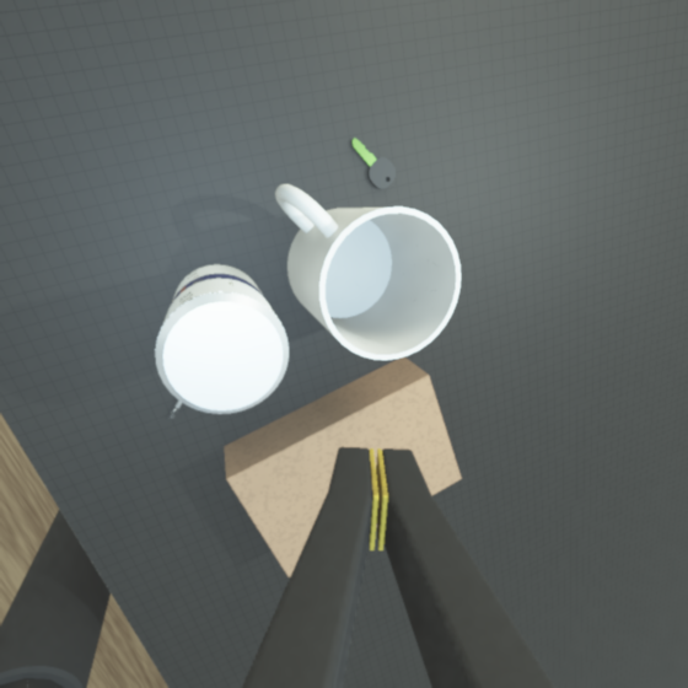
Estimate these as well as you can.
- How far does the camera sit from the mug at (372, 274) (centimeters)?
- 34.3 centimetres
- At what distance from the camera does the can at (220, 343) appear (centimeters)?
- 20.3 centimetres
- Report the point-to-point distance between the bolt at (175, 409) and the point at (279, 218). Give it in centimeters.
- 17.3 centimetres
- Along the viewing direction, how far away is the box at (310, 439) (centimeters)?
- 31.9 centimetres
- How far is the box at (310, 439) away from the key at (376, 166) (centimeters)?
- 22.0 centimetres
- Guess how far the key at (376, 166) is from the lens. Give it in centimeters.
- 31.7 centimetres
